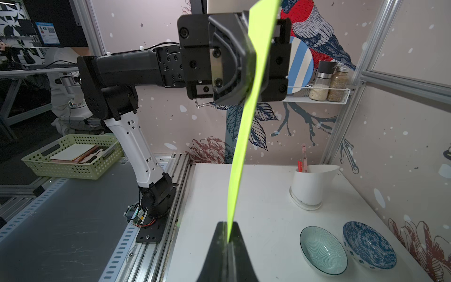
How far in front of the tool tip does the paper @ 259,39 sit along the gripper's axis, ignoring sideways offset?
0.020 meters
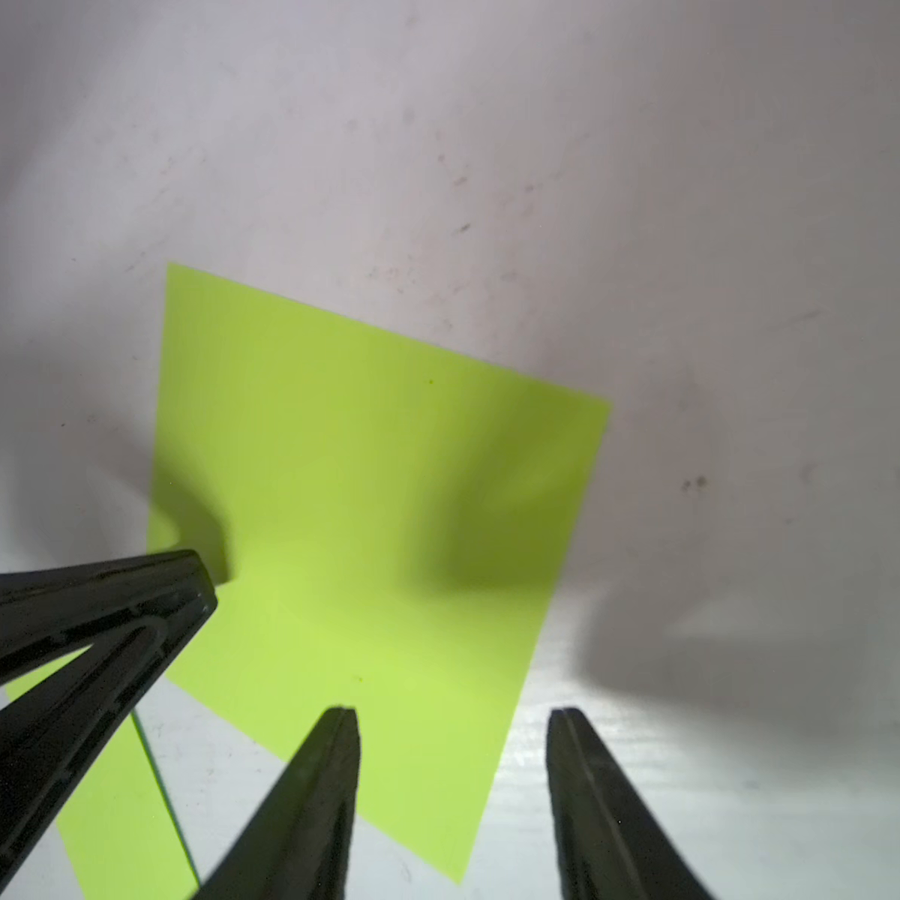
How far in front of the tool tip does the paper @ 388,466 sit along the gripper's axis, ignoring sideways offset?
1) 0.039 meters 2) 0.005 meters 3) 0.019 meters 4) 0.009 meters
1
